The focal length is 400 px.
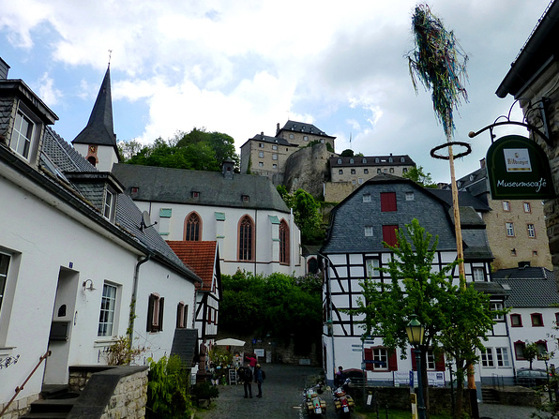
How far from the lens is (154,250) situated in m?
10.9

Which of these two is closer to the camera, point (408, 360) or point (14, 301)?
point (14, 301)

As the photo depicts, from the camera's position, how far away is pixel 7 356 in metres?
5.21

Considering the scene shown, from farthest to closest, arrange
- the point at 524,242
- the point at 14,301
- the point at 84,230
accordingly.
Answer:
the point at 524,242 > the point at 84,230 > the point at 14,301

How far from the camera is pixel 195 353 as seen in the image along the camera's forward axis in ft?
49.4

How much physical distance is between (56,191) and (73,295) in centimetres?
230

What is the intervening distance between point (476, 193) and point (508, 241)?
7.12 metres

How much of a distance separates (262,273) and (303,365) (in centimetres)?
1470

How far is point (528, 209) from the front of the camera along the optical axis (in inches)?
1997

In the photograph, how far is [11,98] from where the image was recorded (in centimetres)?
555

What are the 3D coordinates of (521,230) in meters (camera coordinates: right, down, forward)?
(30.03, 2.57, 50.02)

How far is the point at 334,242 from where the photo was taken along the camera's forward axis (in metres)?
21.3

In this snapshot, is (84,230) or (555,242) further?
(84,230)

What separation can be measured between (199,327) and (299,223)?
40.3 meters

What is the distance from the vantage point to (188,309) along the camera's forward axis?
16338 millimetres

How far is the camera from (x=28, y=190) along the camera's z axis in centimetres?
564

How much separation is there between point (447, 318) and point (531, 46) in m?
9.49

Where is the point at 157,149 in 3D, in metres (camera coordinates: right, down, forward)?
(-19.30, -9.46, 62.27)

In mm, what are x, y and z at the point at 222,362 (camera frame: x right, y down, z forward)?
(-2958, 7958, 20635)

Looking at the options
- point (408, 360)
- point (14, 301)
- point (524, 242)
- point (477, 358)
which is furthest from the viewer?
point (524, 242)

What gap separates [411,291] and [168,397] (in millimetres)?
7935

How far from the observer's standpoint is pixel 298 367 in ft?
88.0

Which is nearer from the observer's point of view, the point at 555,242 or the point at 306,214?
the point at 555,242
